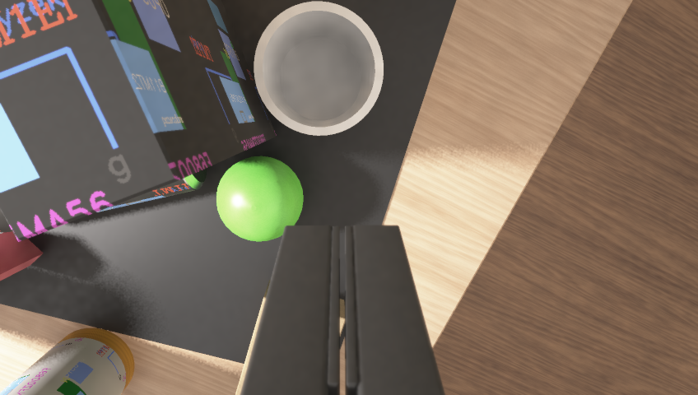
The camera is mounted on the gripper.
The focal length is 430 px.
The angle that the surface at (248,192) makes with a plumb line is 68 deg.
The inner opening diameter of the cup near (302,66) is 6.2 cm.
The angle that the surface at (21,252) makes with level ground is 90 deg.
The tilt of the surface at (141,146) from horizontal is 0 deg.
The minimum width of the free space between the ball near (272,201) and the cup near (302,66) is 2.6 cm.
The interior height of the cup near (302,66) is 6.4 cm.
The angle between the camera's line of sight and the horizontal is 79 deg.
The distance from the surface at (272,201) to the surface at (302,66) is 10.0 cm.
